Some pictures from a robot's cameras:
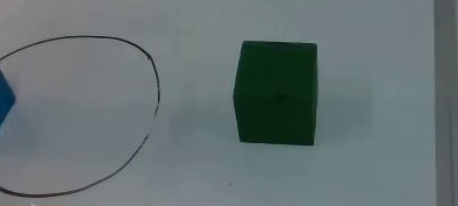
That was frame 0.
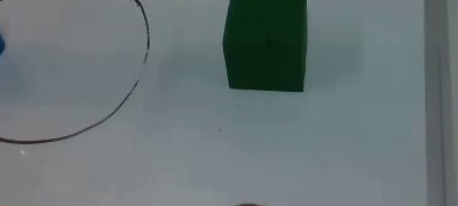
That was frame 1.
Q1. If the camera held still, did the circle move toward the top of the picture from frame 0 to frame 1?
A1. yes

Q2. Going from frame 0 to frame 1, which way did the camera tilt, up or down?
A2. down

